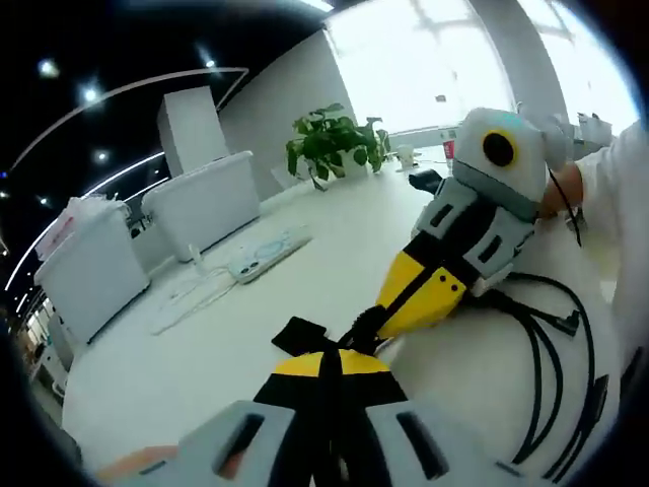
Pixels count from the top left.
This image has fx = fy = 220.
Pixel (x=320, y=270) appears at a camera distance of 27 centimeters.
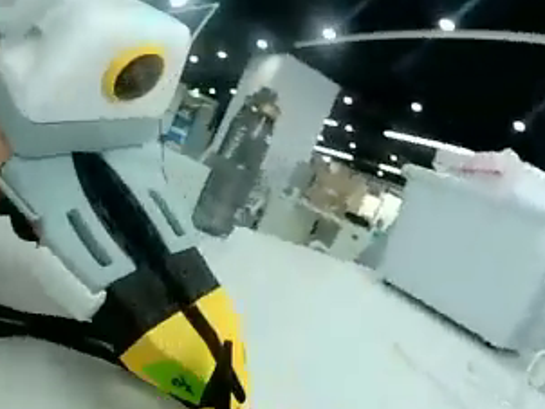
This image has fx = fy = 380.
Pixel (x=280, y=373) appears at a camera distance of 23 centimeters.
